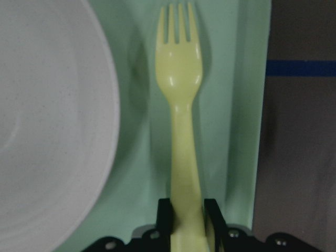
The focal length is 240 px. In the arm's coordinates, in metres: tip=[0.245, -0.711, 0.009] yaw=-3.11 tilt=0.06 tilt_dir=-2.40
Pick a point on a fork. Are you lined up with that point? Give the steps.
Fork: at (179, 84)
Going straight down, the gripper lands at: (187, 214)
Error right in the image ~ -0.005 m
Error up in the image ~ 0.083 m
Image right, in the arm's axes = (cos(yaw), sin(yaw)) = (cos(-3.11), sin(-3.11)) = (-1.000, -0.032)
Image up, in the arm's axes = (-sin(yaw), cos(yaw)) = (0.032, -1.000)
Move = error right * image right + error up * image up = -0.005 * (-1.000, -0.032) + 0.083 * (0.032, -1.000) = (0.008, -0.083) m
New position = tip + move = (0.245, -0.711) + (0.008, -0.083) = (0.253, -0.794) m
Length of the move = sqrt(0.008**2 + (-0.083)**2) = 0.083 m
Lined up (within 0.02 m)? 0.083 >= 0.02, so no
